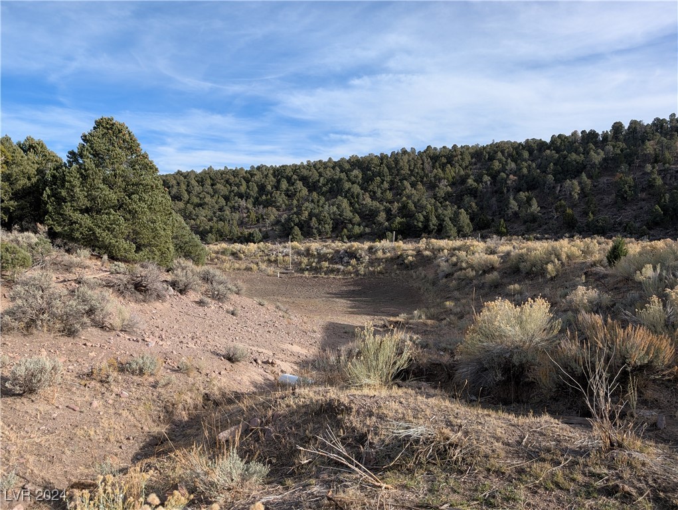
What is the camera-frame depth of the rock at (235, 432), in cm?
446.9
